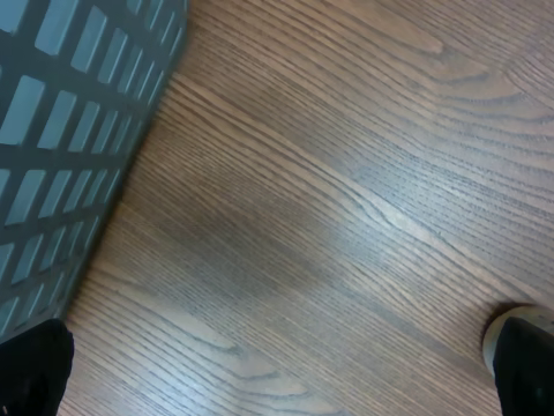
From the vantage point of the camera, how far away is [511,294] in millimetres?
290

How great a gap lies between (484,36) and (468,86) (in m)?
0.04

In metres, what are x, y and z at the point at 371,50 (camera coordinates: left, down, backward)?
(-0.071, -0.120, -0.286)

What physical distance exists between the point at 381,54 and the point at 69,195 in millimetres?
237

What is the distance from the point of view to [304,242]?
0.975ft

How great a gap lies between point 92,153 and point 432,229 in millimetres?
242

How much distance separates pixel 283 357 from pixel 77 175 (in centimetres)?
20.7

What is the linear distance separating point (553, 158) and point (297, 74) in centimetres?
20.4

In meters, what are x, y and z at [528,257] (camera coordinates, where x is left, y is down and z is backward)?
(-0.192, 0.038, -0.288)

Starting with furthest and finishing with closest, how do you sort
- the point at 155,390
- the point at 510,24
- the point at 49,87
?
the point at 155,390 > the point at 510,24 > the point at 49,87

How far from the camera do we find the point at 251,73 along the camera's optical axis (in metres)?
0.29

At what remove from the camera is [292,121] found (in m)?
0.29

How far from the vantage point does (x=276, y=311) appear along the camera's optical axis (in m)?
0.30

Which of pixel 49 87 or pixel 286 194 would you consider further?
pixel 286 194

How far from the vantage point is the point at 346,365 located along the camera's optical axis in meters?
0.30

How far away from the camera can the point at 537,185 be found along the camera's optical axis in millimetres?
284

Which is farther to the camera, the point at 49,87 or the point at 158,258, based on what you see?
the point at 158,258

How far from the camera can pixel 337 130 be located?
29.0 centimetres

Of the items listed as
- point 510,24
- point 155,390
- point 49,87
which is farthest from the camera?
point 155,390

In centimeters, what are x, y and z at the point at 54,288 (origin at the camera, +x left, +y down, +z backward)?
(14.6, 5.3, -24.2)

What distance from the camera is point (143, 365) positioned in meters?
0.31

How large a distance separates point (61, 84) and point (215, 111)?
0.15 meters
